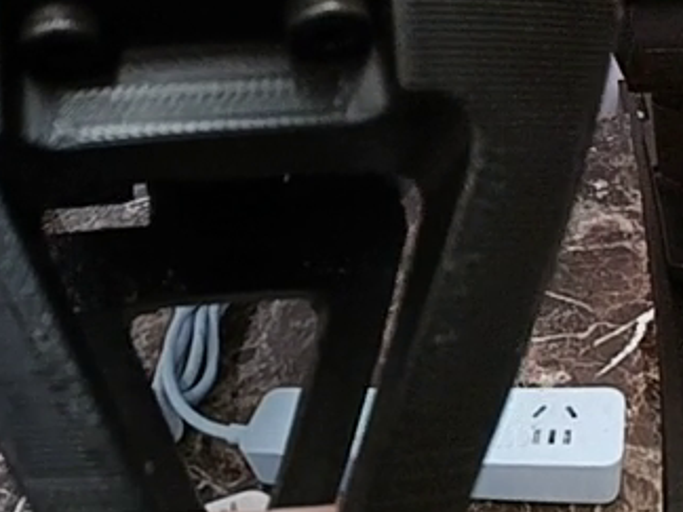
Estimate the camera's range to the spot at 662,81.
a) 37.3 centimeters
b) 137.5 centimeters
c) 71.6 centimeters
a
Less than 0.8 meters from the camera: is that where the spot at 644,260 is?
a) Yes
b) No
a
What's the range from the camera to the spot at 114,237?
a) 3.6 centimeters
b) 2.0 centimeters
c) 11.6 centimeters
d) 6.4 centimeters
c
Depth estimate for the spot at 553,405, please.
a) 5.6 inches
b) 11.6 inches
b
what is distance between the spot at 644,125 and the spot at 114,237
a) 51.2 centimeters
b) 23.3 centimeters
a
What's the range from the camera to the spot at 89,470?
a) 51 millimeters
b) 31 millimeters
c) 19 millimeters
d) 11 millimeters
a
